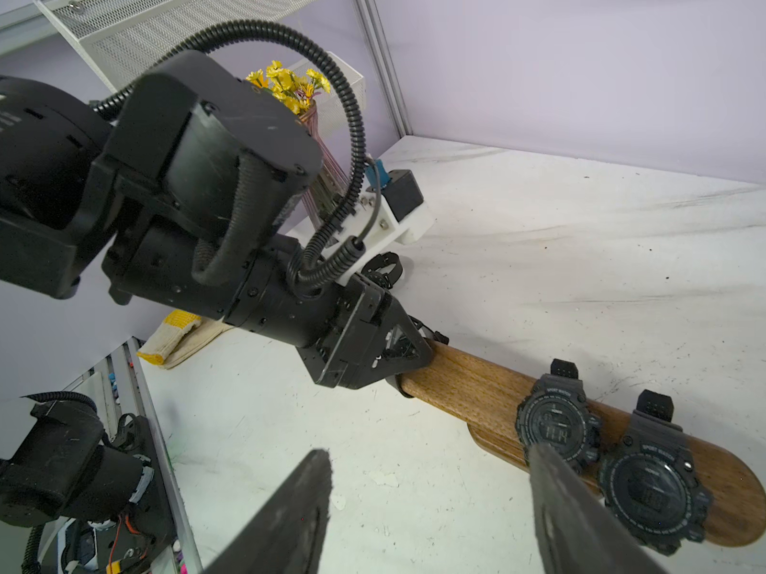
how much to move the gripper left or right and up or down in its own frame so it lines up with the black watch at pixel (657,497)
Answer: right by 131 millimetres; down by 97 millimetres
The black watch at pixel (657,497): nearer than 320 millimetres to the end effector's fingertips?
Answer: yes
